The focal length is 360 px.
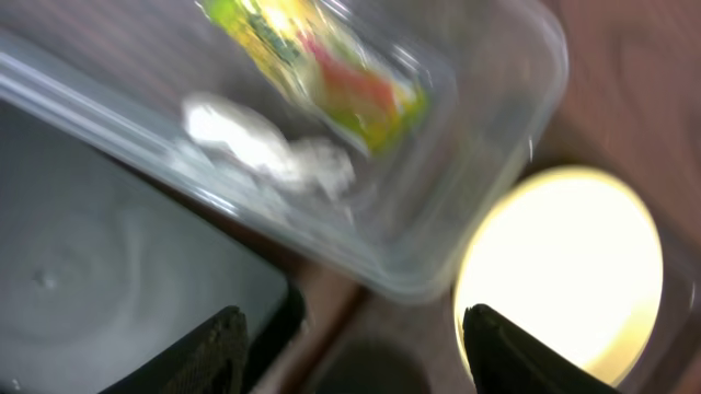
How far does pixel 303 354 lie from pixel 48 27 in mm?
252

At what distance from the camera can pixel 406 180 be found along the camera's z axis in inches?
9.95

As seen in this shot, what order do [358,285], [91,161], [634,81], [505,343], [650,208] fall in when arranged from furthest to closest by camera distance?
[650,208]
[634,81]
[358,285]
[91,161]
[505,343]

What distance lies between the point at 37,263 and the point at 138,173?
78 millimetres

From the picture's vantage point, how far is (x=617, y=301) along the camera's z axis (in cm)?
29.1

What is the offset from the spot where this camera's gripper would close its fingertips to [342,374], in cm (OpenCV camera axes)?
(-0.7, 9.8, 16.8)

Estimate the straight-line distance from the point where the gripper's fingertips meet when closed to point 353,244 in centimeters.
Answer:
15.6

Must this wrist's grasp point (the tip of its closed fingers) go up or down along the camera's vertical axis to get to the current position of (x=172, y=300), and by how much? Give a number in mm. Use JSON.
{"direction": "down", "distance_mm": 32}

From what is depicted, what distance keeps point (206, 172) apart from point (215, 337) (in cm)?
16.3

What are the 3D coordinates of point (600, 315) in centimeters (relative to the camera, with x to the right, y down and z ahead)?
(20.5, 9.8, 29.3)

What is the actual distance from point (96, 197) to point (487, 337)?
0.227 metres

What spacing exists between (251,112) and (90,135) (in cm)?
9.3

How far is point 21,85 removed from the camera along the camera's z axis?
0.638 ft

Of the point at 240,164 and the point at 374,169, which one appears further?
the point at 374,169

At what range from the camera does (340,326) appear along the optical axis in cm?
25.8

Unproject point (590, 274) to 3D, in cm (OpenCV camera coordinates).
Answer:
(19.3, 6.2, 28.7)

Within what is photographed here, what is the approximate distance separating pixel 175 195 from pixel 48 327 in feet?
0.364

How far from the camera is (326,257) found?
0.249 m

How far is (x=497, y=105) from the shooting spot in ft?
0.854

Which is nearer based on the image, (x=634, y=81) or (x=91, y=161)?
(x=91, y=161)

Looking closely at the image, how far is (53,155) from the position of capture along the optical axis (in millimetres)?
203

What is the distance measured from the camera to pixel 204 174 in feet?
0.722

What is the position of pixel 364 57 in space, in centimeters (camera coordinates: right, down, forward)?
(0.7, -9.1, 23.1)

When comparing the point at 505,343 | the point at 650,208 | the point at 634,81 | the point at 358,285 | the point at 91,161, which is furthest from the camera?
the point at 650,208

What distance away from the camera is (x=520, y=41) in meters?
0.257

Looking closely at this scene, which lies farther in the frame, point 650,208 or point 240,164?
point 650,208

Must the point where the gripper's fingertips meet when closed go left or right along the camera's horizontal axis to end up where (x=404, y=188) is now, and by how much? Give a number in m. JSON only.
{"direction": "right", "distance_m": 0.037}
